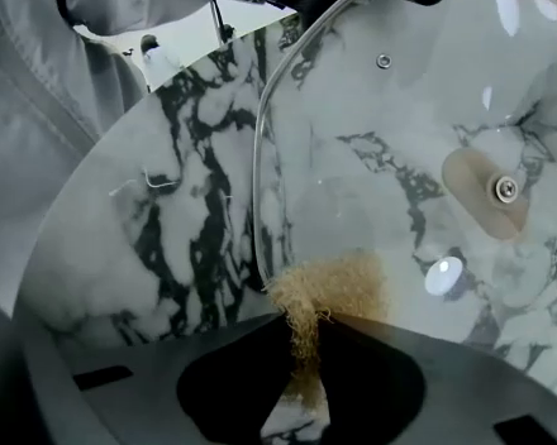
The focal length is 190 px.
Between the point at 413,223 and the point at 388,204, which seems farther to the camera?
the point at 388,204

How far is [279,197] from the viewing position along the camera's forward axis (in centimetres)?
16.6

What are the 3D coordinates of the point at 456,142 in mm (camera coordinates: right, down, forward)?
(210, -98, 160)

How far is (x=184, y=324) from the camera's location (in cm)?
8.4

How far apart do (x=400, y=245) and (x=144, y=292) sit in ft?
0.577

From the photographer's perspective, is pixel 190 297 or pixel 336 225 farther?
pixel 336 225

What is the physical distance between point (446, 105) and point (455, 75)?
41mm

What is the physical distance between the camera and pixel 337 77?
182mm

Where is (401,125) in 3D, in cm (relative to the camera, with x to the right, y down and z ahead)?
(15.9, -12.9, 20.3)

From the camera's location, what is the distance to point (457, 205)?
0.431ft

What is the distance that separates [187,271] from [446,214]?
202mm

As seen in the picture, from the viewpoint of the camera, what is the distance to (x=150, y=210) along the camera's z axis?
0.075 metres

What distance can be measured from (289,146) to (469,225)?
187 mm

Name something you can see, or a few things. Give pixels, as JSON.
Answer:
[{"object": "glass pot lid", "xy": [467, 143]}]

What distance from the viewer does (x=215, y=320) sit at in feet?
0.330

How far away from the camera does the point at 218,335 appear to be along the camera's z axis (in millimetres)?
70

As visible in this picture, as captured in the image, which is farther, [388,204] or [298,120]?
[298,120]

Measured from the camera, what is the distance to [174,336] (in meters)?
0.078
